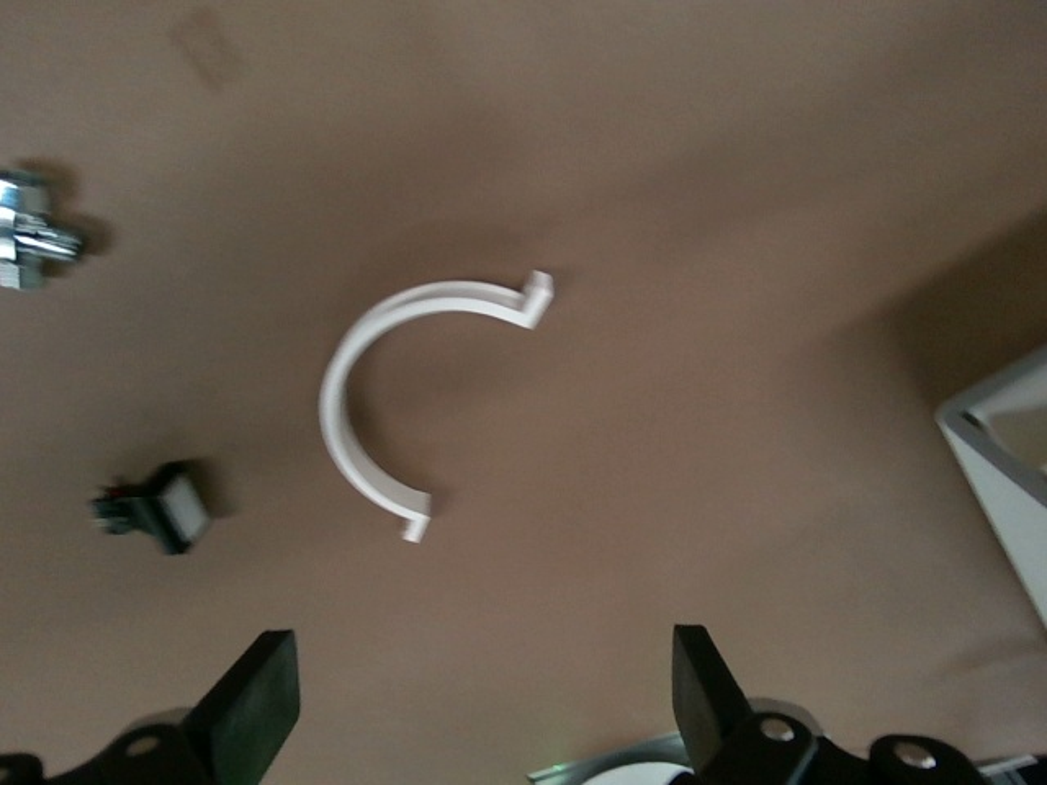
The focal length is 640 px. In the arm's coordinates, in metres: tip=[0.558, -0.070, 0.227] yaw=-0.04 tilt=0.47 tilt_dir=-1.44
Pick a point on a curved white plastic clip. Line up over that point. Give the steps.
Curved white plastic clip: pixel (493, 301)
Going straight down, the gripper lands at: (472, 309)
Error right in the image ~ 0.011 m
Error up in the image ~ 0.002 m
Image right, in the arm's axes = (cos(yaw), sin(yaw)) = (cos(-0.04), sin(-0.04)) = (0.999, -0.040)
Image up, in the arm's axes = (-sin(yaw), cos(yaw)) = (0.040, 0.999)
Move = error right * image right + error up * image up = 0.011 * (0.999, -0.040) + 0.002 * (0.040, 0.999) = (0.011, 0.002) m
Goal = tip + move = (0.558, -0.070) + (0.011, 0.002) = (0.569, -0.068) m
Length of the move = sqrt(0.011**2 + 0.002**2) = 0.011 m
Lined up before moving (within 0.02 m)? 0.011 < 0.02, so yes
